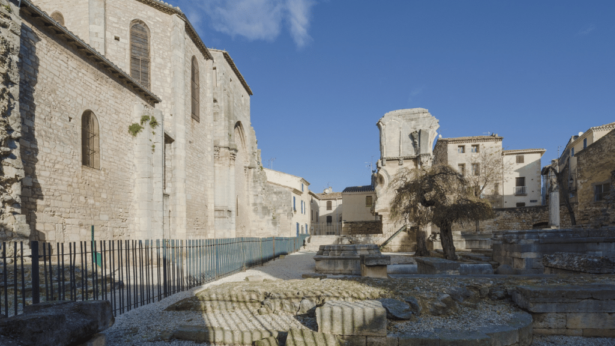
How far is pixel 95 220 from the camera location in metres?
10.5

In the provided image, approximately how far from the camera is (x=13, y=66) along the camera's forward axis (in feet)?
24.8

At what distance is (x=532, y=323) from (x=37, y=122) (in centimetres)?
1127

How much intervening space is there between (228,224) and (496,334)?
53.7ft

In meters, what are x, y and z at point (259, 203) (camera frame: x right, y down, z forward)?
(-3.50, 2.20, 24.80)

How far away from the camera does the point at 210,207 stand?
752 inches

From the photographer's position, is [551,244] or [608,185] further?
[608,185]

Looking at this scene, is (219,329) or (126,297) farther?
(126,297)

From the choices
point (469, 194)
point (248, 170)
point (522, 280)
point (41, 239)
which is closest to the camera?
point (522, 280)

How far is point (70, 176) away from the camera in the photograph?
9648 millimetres

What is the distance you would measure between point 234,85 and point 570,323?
69.4 feet

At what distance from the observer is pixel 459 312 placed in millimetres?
5512

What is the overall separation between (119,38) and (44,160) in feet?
26.5

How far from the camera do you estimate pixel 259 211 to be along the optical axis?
971 inches

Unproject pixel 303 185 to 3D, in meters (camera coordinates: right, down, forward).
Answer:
(-0.44, 1.38, 38.44)

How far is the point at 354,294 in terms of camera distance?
575 centimetres

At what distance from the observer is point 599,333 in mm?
5188

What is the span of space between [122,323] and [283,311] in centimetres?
246

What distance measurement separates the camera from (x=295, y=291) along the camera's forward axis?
19.7 ft

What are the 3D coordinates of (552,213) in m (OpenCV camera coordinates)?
(14.24, 2.35, 19.88)

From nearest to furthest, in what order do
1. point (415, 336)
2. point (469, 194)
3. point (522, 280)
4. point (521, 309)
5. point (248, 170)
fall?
point (415, 336), point (521, 309), point (522, 280), point (469, 194), point (248, 170)

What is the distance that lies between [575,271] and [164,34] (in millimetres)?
17488

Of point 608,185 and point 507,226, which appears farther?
point 507,226
